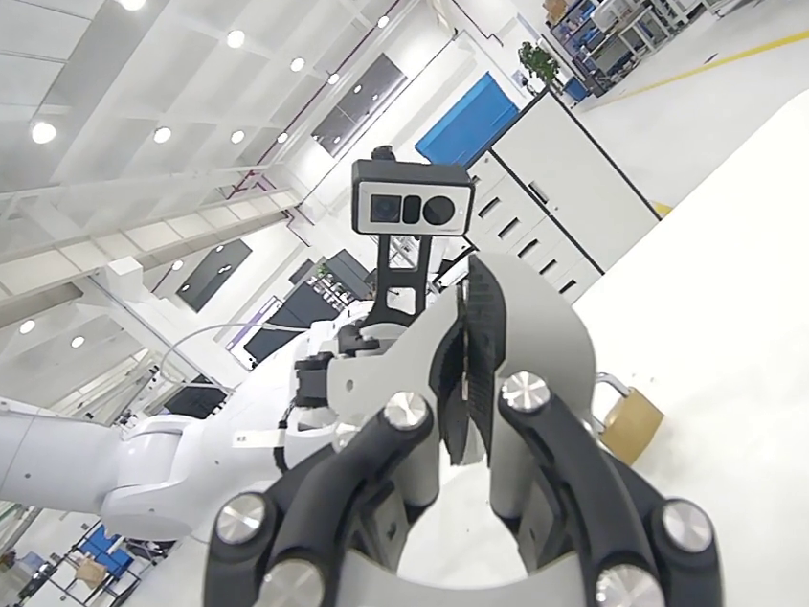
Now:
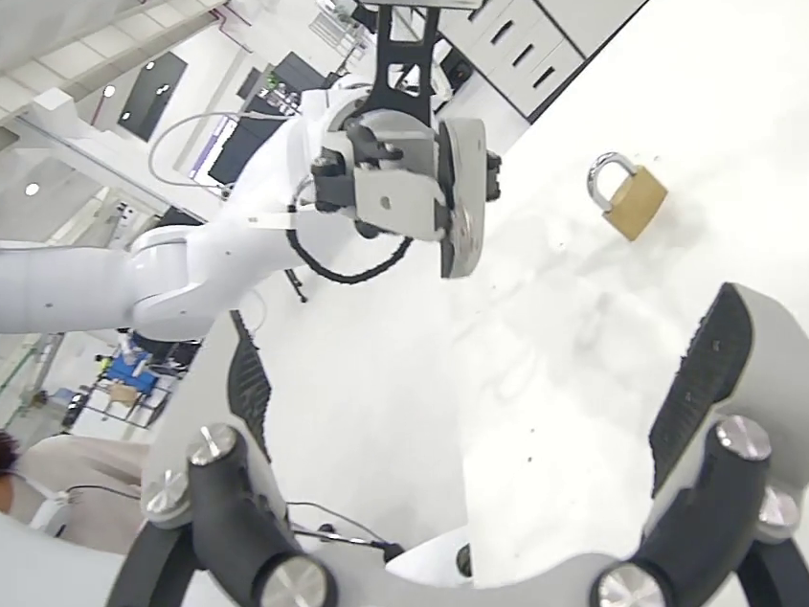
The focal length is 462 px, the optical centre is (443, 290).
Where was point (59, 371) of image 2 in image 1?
[36, 533]
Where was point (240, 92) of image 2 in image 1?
[292, 278]
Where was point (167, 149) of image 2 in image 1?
[213, 321]
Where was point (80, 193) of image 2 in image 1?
[121, 352]
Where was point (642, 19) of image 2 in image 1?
[640, 250]
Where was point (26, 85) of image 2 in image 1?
[105, 251]
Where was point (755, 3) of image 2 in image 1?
[737, 243]
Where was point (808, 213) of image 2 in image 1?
[804, 451]
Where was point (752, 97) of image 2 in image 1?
[739, 327]
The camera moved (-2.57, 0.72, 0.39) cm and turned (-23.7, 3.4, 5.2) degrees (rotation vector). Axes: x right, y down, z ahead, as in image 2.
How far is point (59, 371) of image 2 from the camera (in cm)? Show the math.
Same point in image 1: (36, 533)
Lens distortion: too large to triangulate
Depth by eye ~ 435.1 cm
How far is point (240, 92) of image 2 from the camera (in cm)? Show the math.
Same point in image 1: (292, 278)
Lens distortion: small
Without the rotation = (292, 278) rotated by (23.7, -3.4, -5.2) degrees = (234, 88)
Parallax in x = 234 - 240 = -6 px, too small to triangulate
Depth by eye ~ 511.8 cm
